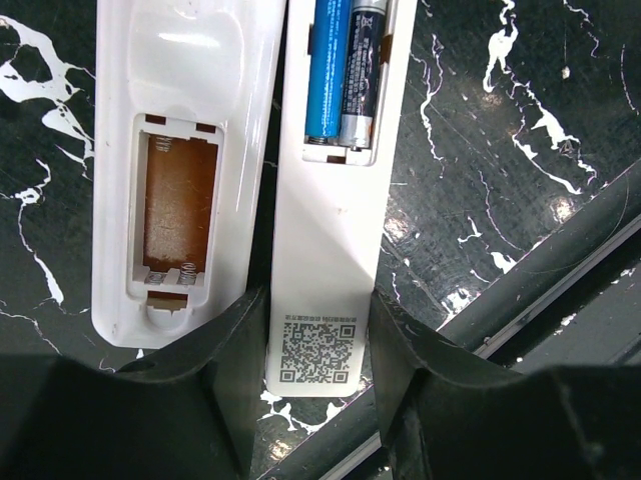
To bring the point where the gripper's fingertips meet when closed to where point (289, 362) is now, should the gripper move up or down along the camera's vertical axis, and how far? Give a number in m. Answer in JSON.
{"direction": "down", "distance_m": 0.023}

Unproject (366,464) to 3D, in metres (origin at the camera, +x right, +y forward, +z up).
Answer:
(0.010, 0.085, -0.049)

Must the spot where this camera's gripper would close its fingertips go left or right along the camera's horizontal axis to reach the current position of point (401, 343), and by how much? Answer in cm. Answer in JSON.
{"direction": "right", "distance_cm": 2.0}

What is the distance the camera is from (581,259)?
19.2cm

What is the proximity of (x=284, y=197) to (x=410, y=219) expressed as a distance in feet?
0.185

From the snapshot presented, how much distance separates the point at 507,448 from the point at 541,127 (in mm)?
153

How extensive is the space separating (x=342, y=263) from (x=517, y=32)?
104mm

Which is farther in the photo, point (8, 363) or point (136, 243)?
point (136, 243)

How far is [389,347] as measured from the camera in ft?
0.286

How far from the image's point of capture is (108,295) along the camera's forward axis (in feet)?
0.392

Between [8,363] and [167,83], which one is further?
[167,83]

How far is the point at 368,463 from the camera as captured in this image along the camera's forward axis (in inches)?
3.28

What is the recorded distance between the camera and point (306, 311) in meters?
0.135

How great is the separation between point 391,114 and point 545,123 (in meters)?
0.075

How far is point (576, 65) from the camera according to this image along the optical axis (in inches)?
5.74

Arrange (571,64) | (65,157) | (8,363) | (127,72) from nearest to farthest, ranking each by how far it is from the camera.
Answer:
(8,363) → (127,72) → (65,157) → (571,64)

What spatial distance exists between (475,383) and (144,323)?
114 millimetres

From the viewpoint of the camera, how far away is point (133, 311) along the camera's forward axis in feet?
0.399

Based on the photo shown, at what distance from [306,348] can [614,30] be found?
163 mm

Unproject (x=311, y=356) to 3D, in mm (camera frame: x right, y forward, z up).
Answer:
(-4, 140, -41)

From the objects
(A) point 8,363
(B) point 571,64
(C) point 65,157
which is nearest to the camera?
(A) point 8,363

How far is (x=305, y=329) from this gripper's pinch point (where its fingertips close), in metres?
0.017

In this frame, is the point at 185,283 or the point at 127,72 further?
the point at 185,283

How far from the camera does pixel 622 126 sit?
0.158 meters

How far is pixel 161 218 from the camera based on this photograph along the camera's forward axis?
12.6 centimetres

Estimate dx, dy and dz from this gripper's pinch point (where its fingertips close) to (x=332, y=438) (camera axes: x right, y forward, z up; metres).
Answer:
(0.007, 0.047, -0.079)

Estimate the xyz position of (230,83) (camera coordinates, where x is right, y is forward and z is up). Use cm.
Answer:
(-2.6, 11.0, 4.5)
